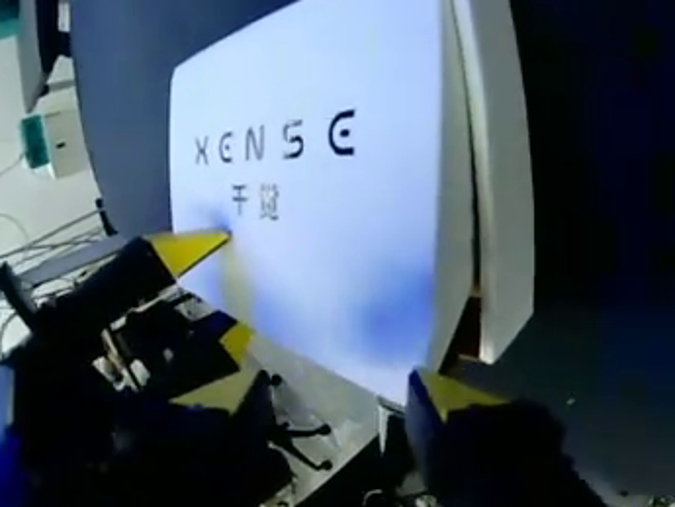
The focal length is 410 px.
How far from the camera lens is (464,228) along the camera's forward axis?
123mm

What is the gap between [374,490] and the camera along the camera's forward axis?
1317 mm

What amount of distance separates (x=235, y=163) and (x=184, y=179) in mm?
61

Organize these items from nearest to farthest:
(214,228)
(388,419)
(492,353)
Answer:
(492,353), (214,228), (388,419)

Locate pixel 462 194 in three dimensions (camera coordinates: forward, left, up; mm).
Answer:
(119, -38, 17)

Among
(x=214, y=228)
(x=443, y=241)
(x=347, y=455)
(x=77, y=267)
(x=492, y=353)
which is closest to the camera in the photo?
(x=443, y=241)

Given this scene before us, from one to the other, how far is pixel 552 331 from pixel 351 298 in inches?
3.73

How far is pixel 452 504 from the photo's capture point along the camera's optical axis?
0.069 metres

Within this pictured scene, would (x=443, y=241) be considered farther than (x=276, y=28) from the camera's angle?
No

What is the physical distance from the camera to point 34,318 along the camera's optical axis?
0.129 m

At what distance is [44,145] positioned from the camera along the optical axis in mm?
2126

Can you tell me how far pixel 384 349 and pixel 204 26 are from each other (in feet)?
0.837

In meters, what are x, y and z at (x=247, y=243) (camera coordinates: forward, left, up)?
(0.189, 0.042, 0.004)

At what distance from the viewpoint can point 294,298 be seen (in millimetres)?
169

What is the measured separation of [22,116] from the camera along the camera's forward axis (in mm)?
2143

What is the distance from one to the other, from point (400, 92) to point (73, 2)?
711 millimetres

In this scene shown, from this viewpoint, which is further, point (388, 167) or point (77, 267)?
point (77, 267)

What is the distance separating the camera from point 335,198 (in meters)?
0.144

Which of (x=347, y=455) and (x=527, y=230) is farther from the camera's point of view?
(x=347, y=455)

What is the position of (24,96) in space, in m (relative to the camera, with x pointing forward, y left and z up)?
(1.495, 1.571, 0.739)

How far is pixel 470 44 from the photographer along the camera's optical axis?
4.18 inches

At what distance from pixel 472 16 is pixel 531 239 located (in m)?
0.087

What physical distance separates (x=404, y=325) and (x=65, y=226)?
308.6cm
